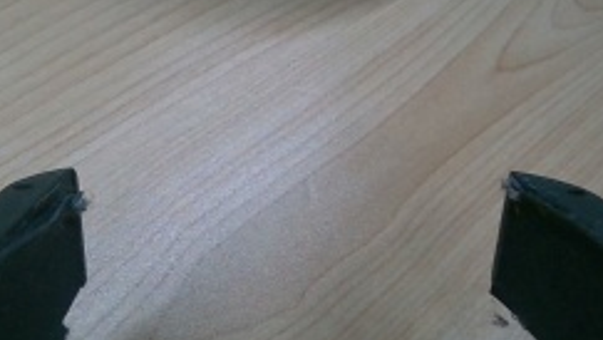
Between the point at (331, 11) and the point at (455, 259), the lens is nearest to the point at (455, 259).
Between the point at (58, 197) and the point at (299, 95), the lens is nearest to the point at (58, 197).
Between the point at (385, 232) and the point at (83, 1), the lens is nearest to the point at (385, 232).
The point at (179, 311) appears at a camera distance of 11.7 centimeters.
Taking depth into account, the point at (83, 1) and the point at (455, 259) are 13.5 centimeters apart.
